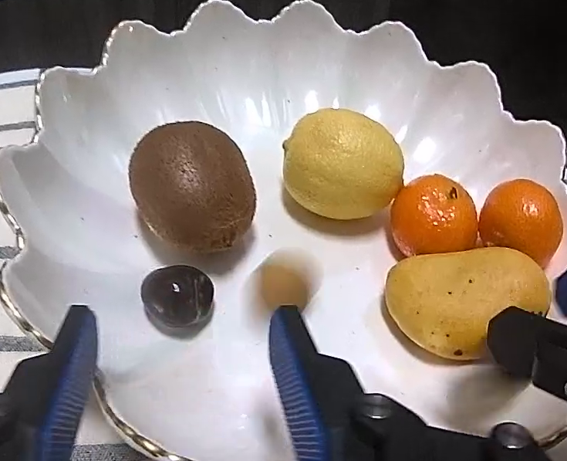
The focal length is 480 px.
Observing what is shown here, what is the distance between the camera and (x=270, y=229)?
0.240 metres

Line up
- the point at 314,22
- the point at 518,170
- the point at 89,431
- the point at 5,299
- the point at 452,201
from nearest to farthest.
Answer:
the point at 5,299, the point at 89,431, the point at 452,201, the point at 518,170, the point at 314,22

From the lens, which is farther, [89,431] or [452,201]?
[452,201]

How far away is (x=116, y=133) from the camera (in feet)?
0.764

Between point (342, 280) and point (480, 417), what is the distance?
9.4 centimetres

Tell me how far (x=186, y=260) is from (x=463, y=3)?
65.1cm

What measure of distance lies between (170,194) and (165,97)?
95 millimetres

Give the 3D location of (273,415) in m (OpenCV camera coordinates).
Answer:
(-0.002, 0.072, 0.177)

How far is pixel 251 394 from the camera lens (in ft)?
0.597

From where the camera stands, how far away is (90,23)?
66.9cm

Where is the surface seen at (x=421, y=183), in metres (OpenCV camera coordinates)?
(0.069, -0.022, 0.229)

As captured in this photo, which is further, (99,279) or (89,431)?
(99,279)

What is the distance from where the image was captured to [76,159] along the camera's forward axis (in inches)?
8.16

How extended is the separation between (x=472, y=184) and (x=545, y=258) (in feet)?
0.249

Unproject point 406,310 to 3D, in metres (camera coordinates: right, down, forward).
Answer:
(0.054, 0.035, 0.200)

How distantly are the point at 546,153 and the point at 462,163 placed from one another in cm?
5.5

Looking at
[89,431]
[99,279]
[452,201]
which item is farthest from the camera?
[452,201]

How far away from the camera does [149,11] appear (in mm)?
698

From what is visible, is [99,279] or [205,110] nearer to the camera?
[99,279]

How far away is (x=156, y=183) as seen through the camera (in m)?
0.190

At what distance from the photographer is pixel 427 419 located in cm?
18.2

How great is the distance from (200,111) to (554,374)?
0.758 ft

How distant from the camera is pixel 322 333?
0.684ft
